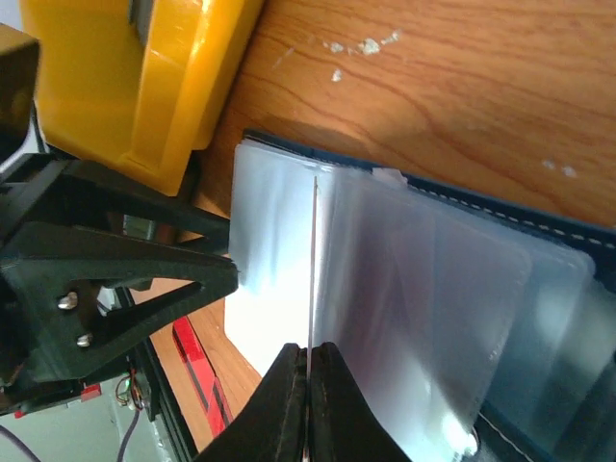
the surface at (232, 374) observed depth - 23.8 centimetres
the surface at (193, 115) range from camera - 16.1 centimetres
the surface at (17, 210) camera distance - 13.5 centimetres
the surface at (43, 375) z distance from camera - 14.9 centimetres
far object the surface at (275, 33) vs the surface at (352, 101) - the surface at (275, 33)
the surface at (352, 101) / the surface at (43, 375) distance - 15.9 centimetres
